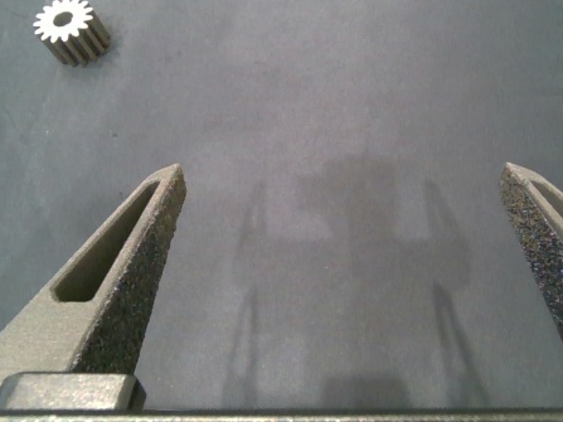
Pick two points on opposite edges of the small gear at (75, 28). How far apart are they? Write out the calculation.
Actual size ≈ 3.9 cm
Edges: (49, 48), (94, 14)
Apparent size = √((94 - 49)² + (48 - 14)²) = 56 px
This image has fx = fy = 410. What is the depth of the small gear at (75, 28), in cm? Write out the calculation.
Depth = focal length × actual size / apparent size = 410 × 3.9 / 56 = 28.6 cm
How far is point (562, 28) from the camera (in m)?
0.281
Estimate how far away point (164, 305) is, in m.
0.226
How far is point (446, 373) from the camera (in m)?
0.204
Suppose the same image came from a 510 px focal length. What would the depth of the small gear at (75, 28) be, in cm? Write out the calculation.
Depth = focal length × actual size / apparent size = 510 × 3.9 / 56 = 35.5 cm
